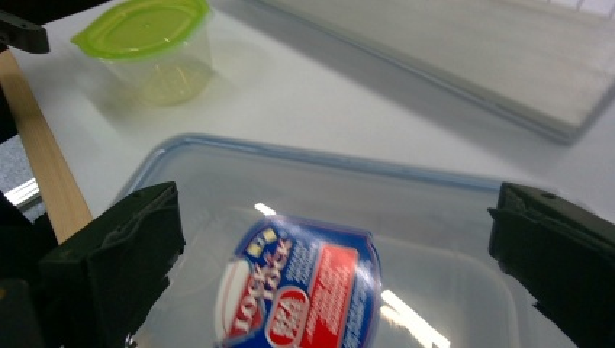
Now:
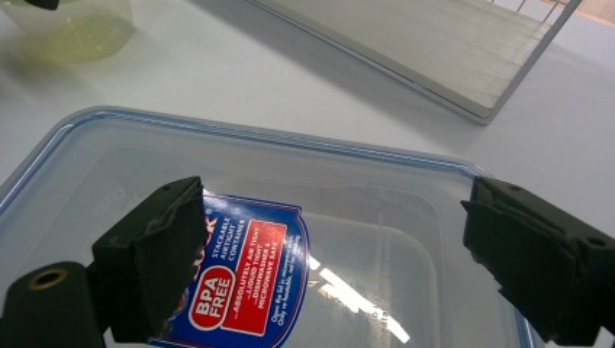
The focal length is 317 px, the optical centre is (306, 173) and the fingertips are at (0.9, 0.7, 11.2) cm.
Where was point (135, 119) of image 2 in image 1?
[216, 145]
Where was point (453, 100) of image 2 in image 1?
[532, 118]
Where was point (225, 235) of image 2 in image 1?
[299, 259]
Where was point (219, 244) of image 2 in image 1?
[294, 267]
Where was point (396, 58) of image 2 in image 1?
[466, 76]
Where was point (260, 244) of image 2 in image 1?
[331, 268]
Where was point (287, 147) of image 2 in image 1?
[353, 169]
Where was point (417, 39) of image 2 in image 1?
[488, 55]
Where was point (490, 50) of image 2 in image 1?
[577, 60]
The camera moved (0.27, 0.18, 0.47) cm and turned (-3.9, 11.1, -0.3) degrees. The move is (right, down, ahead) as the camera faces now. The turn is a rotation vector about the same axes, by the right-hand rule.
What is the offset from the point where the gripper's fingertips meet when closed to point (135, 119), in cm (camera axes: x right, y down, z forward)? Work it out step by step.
Same point in image 1: (216, 145)
Lens distortion: small
Without the rotation = (216, 145) rotated by (3.9, -11.1, 0.3) degrees = (144, 119)
Disparity in x = 144 - 135 = 9 px, too small to triangulate
Depth by eye ≈ 23.4 cm
Right of the camera ≈ -12.8 cm
Down from the camera ≈ -4.0 cm
Offset = (right, down, depth) - fingertips = (-12.8, -4.0, 23.4) - (0.9, 0.7, 11.2) = (-13.7, -4.7, 12.2) cm
Between the fingers? no
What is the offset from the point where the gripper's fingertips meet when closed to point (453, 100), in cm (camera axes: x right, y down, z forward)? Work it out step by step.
Same point in image 1: (532, 118)
Lens distortion: small
Without the rotation = (532, 118) rotated by (3.9, -11.1, 0.3) degrees = (452, 104)
Disparity in y = 104 - 100 = 4 px, too small to triangulate
Depth by eye ≈ 24.4 cm
Right of the camera = (x - centre x) * depth / focal length = (453 - 306) * 24.4 / 317 = 11.3 cm
Down from the camera = (y - centre y) * depth / focal length = (100 - 173) * 24.4 / 317 = -5.6 cm
Offset = (right, down, depth) - fingertips = (11.3, -5.6, 24.4) - (0.9, 0.7, 11.2) = (10.4, -6.3, 13.2) cm
Between the fingers? no
